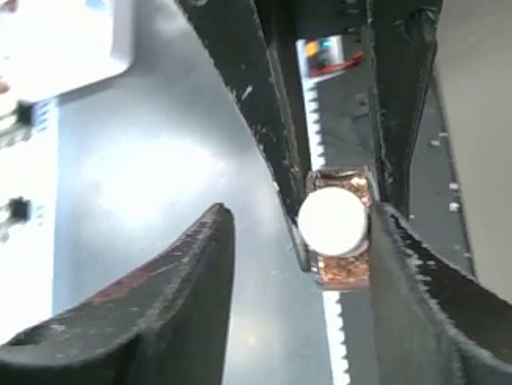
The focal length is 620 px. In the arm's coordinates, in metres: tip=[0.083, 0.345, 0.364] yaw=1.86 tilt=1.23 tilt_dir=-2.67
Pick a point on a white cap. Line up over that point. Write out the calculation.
White cap: at (333, 220)
Spot straight below the gripper: (307, 218)
Gap right in the picture ≈ 0.007 m
Gap up in the picture ≈ -0.001 m
Picture right, in the arm's axes = (cos(yaw), sin(yaw)) = (cos(1.86), sin(1.86)) = (-0.285, 0.958)
Picture up, in the arm's axes = (-sin(yaw), cos(yaw)) = (-0.958, -0.285)
Move = gap right × picture right + gap up × picture up = 0.007 × (-0.285, 0.958) + (-0.001) × (-0.958, -0.285) = (-0.001, 0.007) m
Goal = tip + move = (0.083, 0.345) + (-0.001, 0.007) = (0.082, 0.352) m
Length of the move = √((-0.001)² + 0.007²) = 0.007 m
Already lined up (within 0.02 m)? 0.007 < 0.02, so yes
